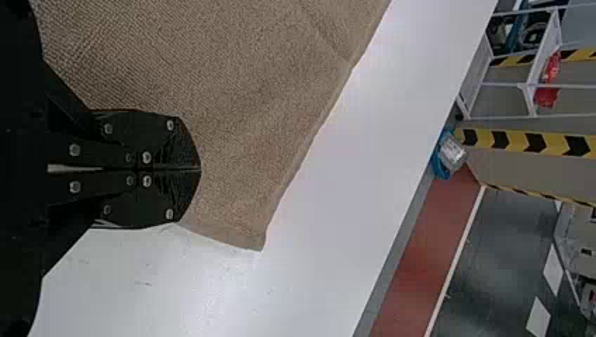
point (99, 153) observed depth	12.7 centimetres.
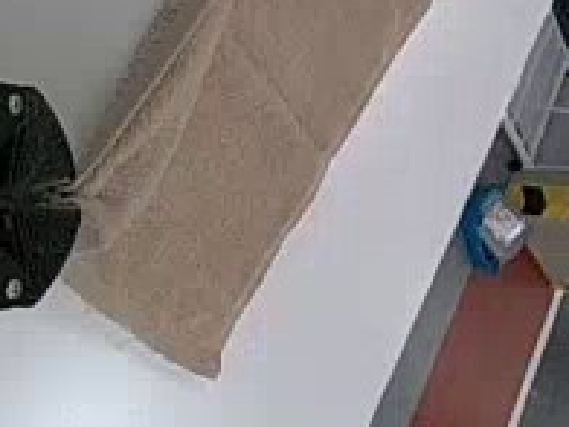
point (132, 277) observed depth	37.9 centimetres.
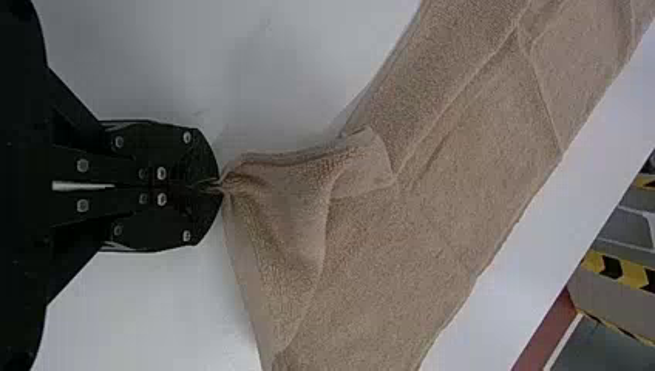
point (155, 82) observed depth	18.6 centimetres.
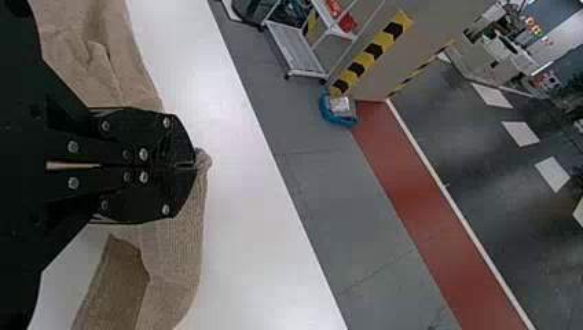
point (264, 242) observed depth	48.1 centimetres.
